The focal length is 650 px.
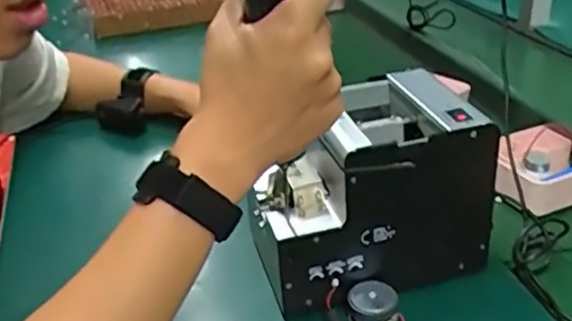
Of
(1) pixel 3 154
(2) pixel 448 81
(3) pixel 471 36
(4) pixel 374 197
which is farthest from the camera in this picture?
(1) pixel 3 154

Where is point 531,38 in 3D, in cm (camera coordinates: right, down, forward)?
(44.1, -21.9, 117.3)

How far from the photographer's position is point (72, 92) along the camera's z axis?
2.871 feet

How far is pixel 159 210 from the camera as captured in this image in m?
0.379

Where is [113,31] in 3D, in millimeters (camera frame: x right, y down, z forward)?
(-319, -239, 1206)

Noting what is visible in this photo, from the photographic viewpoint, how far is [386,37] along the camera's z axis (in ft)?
4.735

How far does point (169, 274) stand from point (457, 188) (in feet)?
0.791

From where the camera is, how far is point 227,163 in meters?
0.401

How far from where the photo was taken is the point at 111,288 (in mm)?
372

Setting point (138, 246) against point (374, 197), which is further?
point (374, 197)

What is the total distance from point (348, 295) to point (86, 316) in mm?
230

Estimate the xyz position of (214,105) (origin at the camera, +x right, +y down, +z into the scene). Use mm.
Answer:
(-43, -33, 395)

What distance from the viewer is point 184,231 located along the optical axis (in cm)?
38.4

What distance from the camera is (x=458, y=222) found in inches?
20.68

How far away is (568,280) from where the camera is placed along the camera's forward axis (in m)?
0.613

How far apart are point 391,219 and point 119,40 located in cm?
86.3

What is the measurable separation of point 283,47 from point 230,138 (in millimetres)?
64

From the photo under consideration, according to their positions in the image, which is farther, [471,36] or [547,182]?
[471,36]

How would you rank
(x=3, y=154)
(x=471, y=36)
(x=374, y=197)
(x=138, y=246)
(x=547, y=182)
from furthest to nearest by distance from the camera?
(x=3, y=154)
(x=471, y=36)
(x=547, y=182)
(x=374, y=197)
(x=138, y=246)

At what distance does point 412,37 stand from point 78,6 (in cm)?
64.4

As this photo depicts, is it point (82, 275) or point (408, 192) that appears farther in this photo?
point (408, 192)

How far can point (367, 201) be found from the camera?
493 millimetres

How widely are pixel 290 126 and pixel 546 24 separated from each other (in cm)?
91.1
